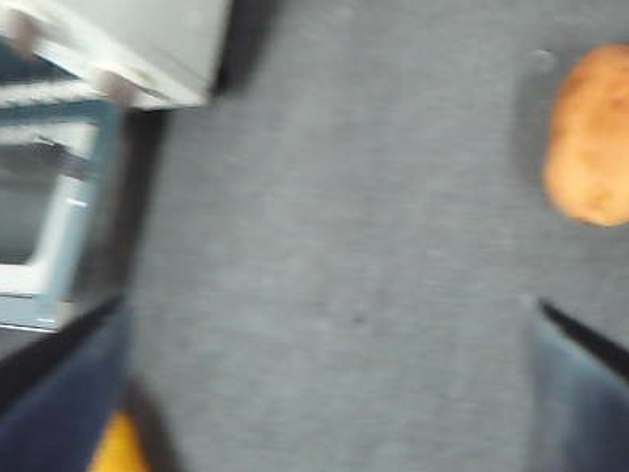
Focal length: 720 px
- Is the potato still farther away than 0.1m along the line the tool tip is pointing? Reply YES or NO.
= YES
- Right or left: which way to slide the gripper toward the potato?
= right
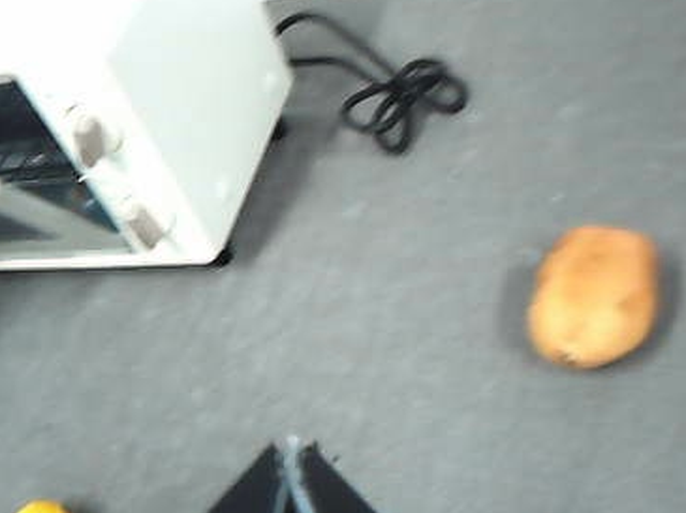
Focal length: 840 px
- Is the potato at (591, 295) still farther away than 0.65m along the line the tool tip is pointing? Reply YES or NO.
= NO
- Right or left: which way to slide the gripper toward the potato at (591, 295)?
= right
